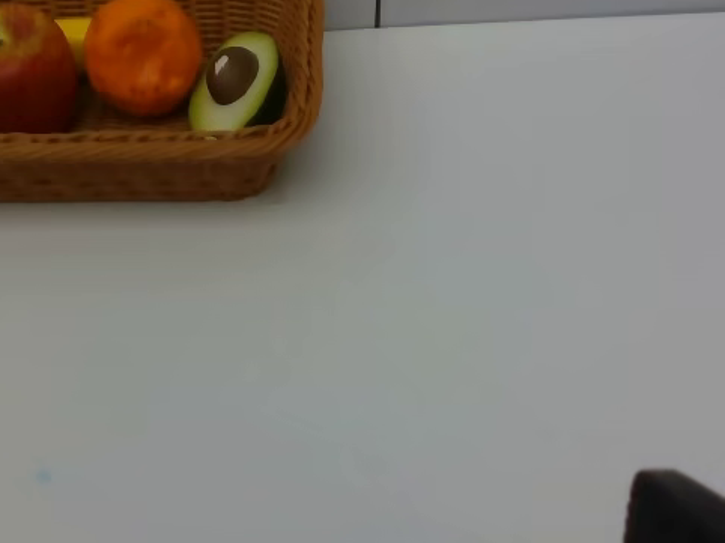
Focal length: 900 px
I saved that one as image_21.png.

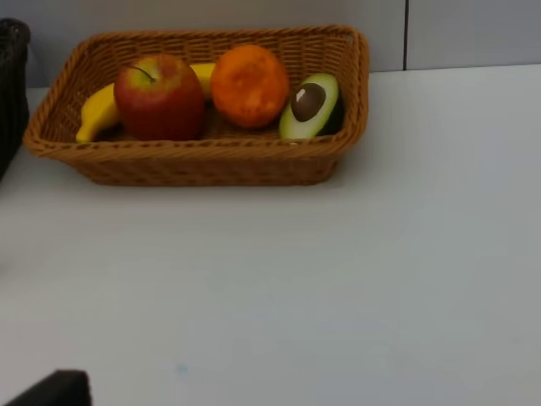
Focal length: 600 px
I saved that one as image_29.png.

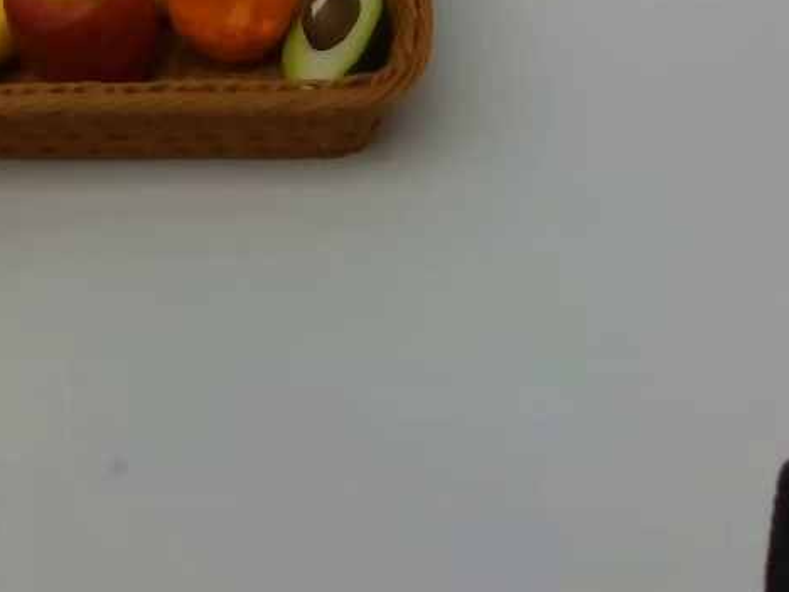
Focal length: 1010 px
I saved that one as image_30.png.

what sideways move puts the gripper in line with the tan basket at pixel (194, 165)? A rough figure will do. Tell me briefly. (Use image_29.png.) 105 mm to the left, approximately.
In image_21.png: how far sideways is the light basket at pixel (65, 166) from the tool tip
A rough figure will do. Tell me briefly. Best guess: 102 mm to the left.
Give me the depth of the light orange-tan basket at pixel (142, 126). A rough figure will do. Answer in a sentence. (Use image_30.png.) It's about 520 mm away.
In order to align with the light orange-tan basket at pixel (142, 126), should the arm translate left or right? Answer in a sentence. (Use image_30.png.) The answer is left.
